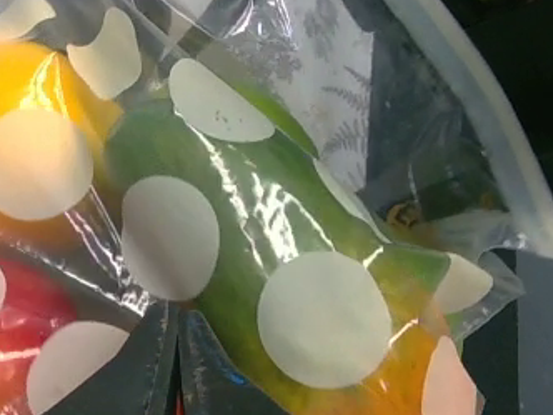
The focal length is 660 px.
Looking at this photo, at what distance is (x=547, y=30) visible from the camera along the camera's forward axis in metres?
0.19

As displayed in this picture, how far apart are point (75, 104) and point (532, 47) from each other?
13.1 cm

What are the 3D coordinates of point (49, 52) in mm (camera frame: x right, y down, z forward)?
(-64, -44, 180)

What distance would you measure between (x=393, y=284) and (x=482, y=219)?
0.05 metres

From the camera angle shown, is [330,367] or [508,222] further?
[508,222]

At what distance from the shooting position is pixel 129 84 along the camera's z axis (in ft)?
0.59

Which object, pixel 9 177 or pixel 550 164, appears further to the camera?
pixel 550 164

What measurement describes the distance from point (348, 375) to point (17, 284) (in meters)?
0.09

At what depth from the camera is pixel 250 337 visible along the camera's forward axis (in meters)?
0.16

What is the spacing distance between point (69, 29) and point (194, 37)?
0.04 metres

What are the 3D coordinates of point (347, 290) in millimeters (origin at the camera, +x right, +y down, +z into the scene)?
(18, 22, 172)

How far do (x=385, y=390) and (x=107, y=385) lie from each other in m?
0.09

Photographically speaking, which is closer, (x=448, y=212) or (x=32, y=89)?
(x=32, y=89)

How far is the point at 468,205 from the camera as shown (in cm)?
21.0

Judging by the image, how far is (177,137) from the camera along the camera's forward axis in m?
0.18

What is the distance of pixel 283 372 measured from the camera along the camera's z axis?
161mm

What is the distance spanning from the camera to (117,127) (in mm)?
178

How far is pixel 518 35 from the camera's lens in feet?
0.66

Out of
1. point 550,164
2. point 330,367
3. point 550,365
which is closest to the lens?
point 330,367

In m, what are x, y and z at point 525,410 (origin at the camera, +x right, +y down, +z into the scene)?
(0.143, 0.118, 0.394)

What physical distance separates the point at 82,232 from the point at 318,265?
0.207 feet

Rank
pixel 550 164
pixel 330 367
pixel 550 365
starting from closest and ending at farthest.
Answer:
pixel 330 367 < pixel 550 164 < pixel 550 365

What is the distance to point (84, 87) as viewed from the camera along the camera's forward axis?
17.9 centimetres
